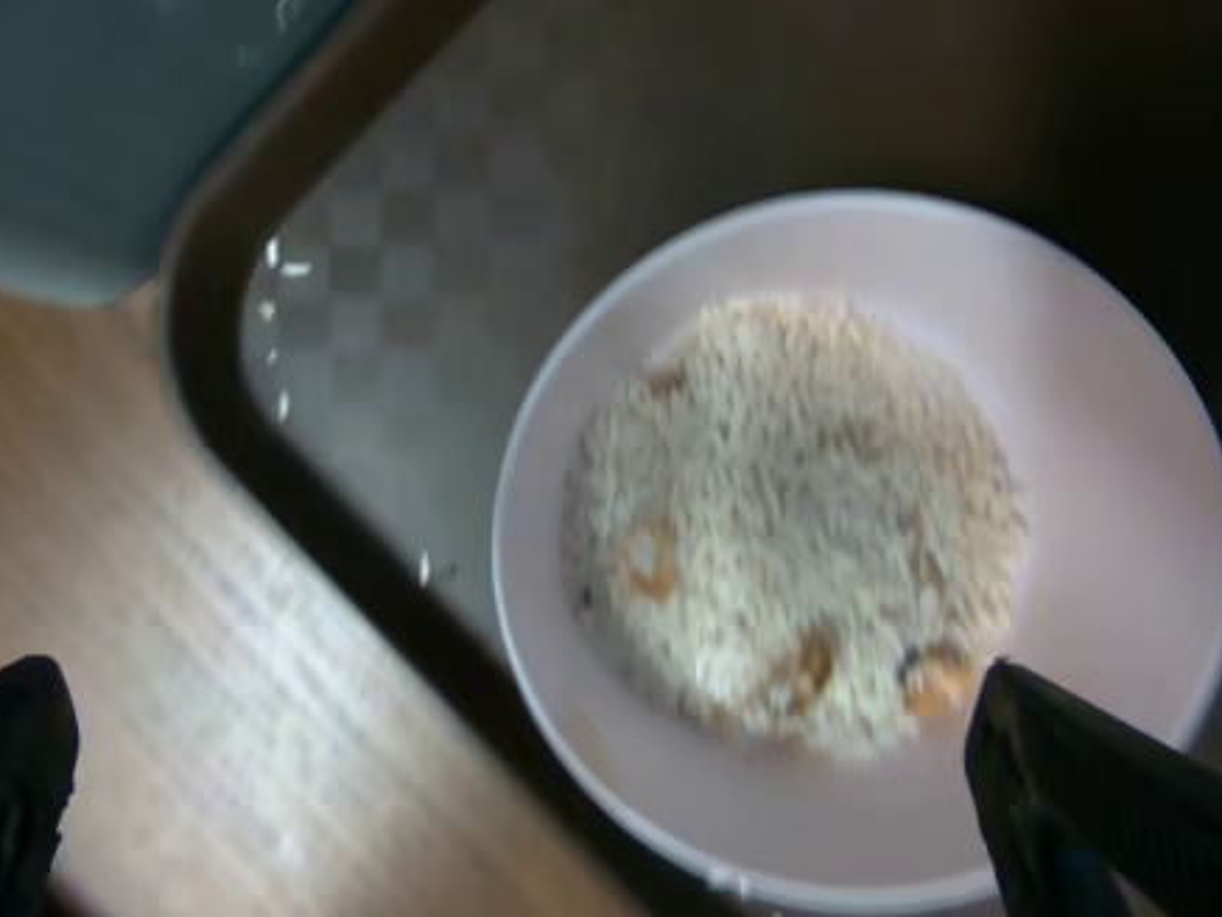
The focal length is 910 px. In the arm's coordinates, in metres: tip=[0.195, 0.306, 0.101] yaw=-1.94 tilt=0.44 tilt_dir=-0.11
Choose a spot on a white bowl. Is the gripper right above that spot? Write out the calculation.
White bowl: pixel (826, 834)
Spot straight below the gripper: (561, 586)
Gap right in the image ≈ 0.050 m
Gap up in the image ≈ -0.043 m
Image right, in the arm's axes = (cos(yaw), sin(yaw)) = (cos(-1.94), sin(-1.94)) = (-0.361, -0.933)
Image up, in the arm's axes = (-sin(yaw), cos(yaw)) = (0.933, -0.361)
Move = gap right × image right + gap up × image up = 0.050 × (-0.361, -0.933) + (-0.043) × (0.933, -0.361) = (-0.058, -0.031) m
Goal = tip + move = (0.195, 0.306) + (-0.058, -0.031) = (0.137, 0.275) m
Distance to move = √((-0.058)² + (-0.031)²) = 0.066 m
Lined up (within 0.02 m)? 0.066 ≥ 0.02, so no
